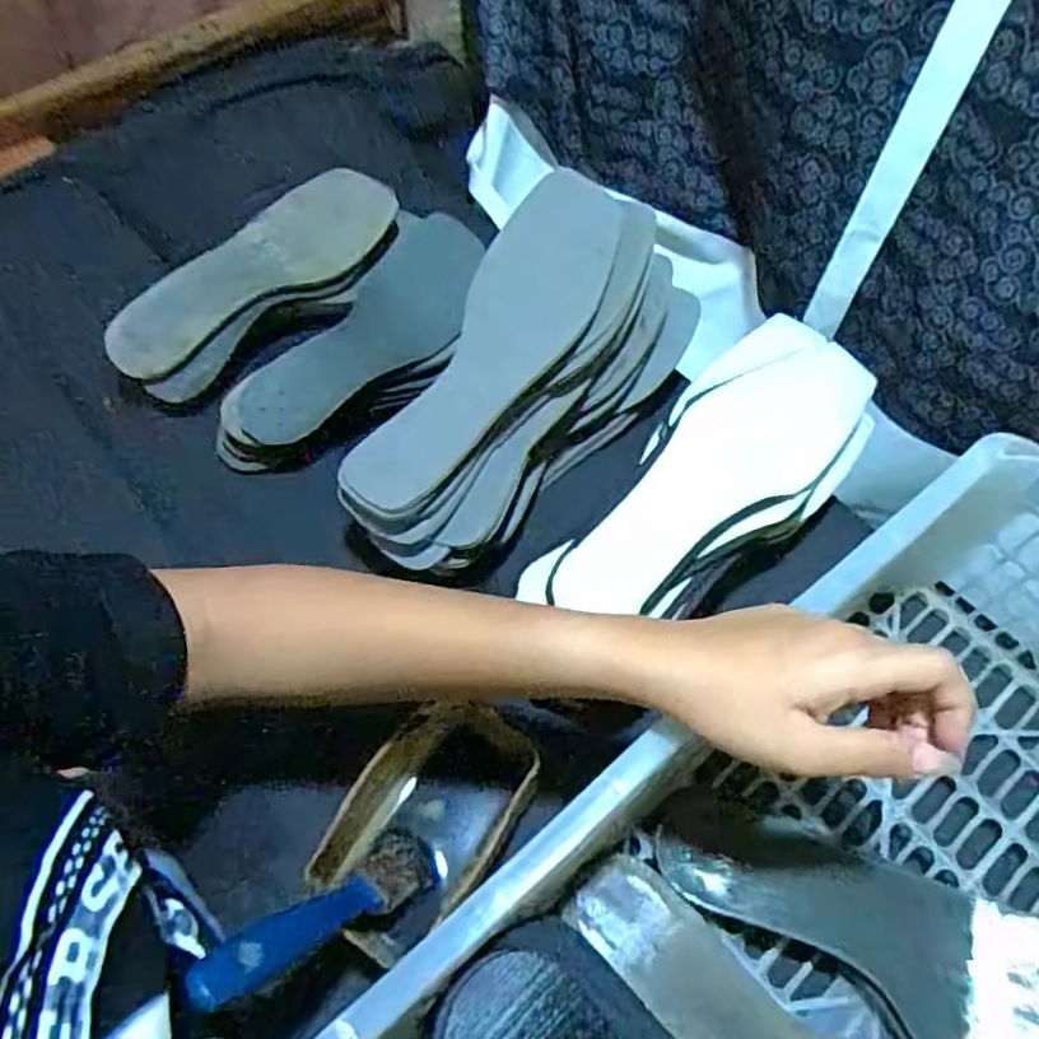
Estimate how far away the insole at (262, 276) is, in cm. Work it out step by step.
Edge pixels: (126, 376), (388, 186)
True size ≈ 24.6 cm
Apparent size = √((388 - 126)² + (376 - 186)²) = 324 px
Focal length ≈ 760 px
Distance = focal length · true size / apparent size = 760 · 24.6 / 324 = 57.7 cm
